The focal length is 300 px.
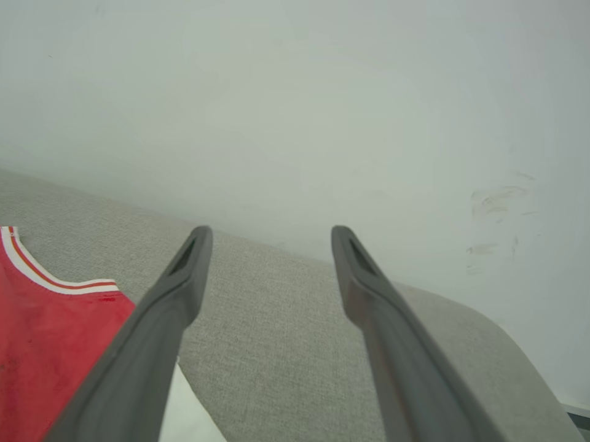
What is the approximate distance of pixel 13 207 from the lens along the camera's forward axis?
323 millimetres

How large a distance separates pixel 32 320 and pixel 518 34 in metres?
0.660

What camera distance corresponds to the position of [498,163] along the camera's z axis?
50.8 centimetres

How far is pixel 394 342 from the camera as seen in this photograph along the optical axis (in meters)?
0.068

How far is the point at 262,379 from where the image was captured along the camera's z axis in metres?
0.230

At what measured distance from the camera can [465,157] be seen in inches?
20.06

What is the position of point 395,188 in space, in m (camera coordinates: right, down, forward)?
(0.174, -0.058, 0.541)

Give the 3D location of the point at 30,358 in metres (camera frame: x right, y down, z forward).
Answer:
(-0.180, 0.094, 0.183)

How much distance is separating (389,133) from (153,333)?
0.505 meters

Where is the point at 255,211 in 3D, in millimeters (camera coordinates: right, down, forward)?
(-79, -19, 587)

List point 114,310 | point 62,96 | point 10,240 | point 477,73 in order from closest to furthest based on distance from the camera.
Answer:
point 114,310, point 10,240, point 477,73, point 62,96

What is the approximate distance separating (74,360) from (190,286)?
0.185 meters

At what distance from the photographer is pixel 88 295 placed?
24.3 cm

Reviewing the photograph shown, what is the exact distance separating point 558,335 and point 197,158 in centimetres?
81.2

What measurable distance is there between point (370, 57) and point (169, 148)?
1.253 feet

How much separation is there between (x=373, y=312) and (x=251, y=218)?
530mm

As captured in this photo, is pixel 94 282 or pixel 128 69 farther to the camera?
pixel 128 69

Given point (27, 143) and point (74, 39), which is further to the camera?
point (27, 143)

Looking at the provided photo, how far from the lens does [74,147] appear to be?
568mm

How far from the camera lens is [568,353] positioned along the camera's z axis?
2.156 ft

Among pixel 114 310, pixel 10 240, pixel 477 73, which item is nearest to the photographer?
pixel 114 310

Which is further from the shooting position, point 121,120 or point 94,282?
point 121,120

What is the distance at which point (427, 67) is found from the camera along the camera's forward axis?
461mm
